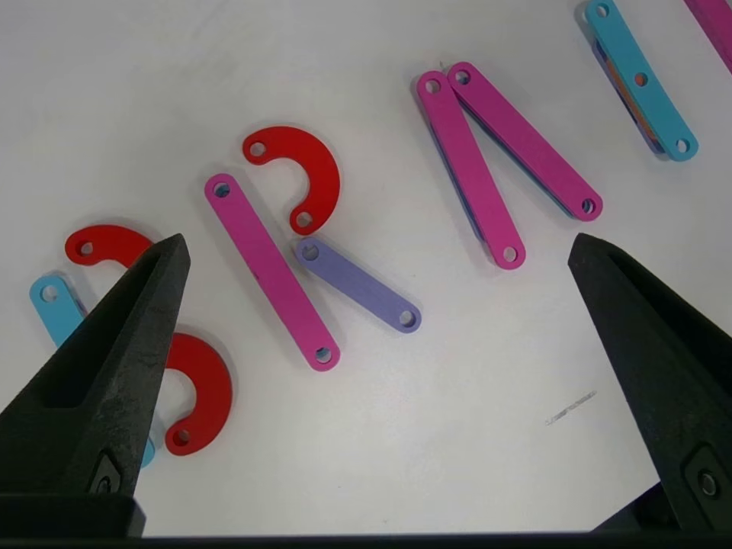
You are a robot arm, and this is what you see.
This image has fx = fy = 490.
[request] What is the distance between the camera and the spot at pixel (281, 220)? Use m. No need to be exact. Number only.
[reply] 0.30
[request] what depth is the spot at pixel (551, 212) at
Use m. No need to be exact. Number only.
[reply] 0.32
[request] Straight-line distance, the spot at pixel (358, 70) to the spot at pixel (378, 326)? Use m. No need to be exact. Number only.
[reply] 0.16
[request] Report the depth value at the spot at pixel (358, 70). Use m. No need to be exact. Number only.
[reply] 0.30
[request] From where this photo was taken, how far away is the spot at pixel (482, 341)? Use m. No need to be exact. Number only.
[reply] 0.31
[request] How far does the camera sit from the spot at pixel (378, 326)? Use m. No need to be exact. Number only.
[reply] 0.30
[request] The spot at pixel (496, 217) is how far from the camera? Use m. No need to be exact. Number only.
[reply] 0.30
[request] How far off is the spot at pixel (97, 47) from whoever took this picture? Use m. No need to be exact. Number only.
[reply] 0.28
